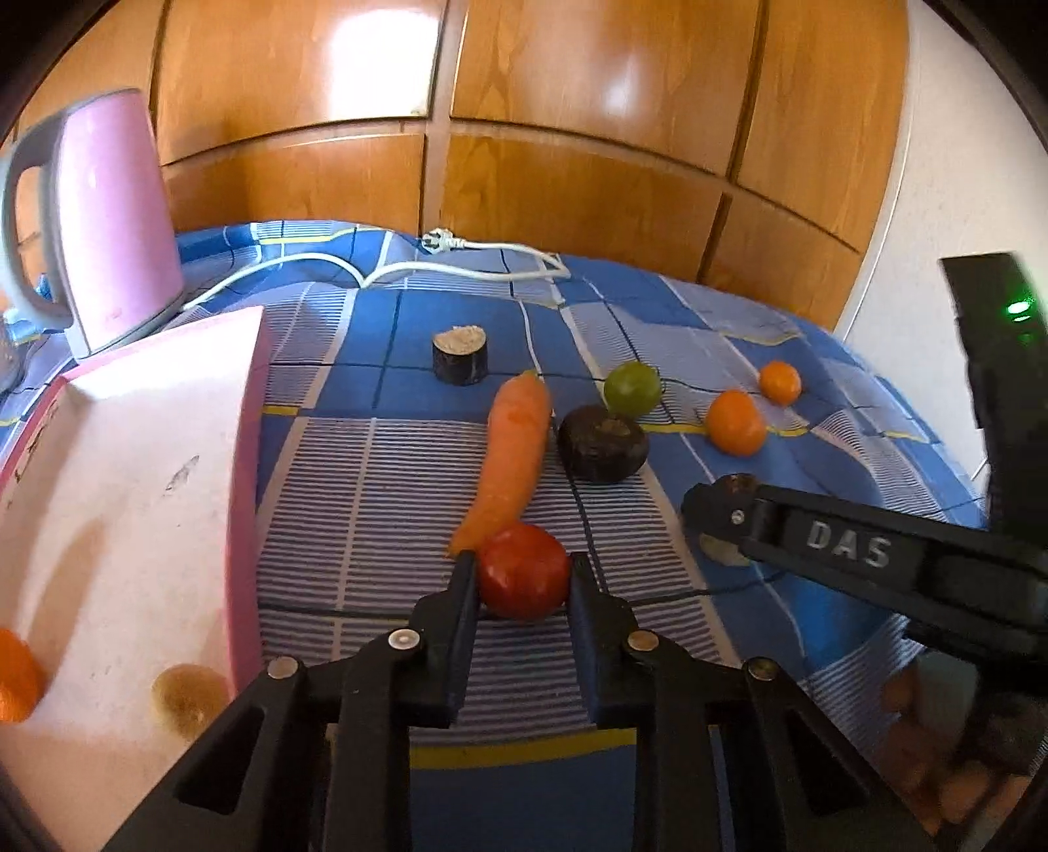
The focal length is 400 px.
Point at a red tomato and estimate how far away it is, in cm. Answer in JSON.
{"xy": [524, 577], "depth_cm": 10.9}
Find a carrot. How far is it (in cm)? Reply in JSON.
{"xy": [514, 452], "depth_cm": 16.3}
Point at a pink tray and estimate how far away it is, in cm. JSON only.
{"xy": [245, 459], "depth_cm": 12.8}
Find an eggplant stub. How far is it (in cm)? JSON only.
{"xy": [460, 354], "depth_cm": 21.5}
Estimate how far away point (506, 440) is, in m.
0.167
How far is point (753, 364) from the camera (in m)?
0.332
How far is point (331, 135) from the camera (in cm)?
30.6
